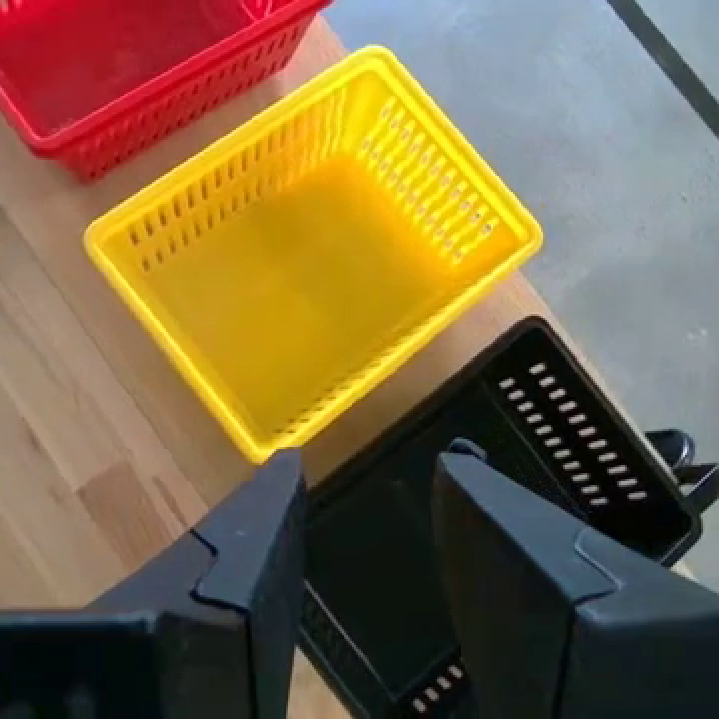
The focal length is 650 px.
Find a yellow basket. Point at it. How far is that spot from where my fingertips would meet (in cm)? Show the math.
Where the fingertips would meet: at (372, 473), depth ≈ 10.9 cm
Yellow basket: at (311, 271), depth ≈ 31.1 cm
Ahead = object depth - fingertip depth = 31.1 - 10.9 = 20.2 cm
Right of the fingertips ≈ -1.0 cm
Down from the fingertips ≈ -6.2 cm
Distance = sqrt(ahead^2 + right^2 + down^2) = sqrt(20.2^2 + (-1.0)^2 + (-6.2)^2) = 21.2 cm
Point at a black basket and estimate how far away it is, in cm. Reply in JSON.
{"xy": [571, 433], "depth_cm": 28.7}
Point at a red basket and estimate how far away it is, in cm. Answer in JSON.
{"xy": [111, 59], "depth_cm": 33.4}
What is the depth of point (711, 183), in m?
1.535
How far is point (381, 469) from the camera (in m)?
0.306
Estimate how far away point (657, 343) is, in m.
1.408
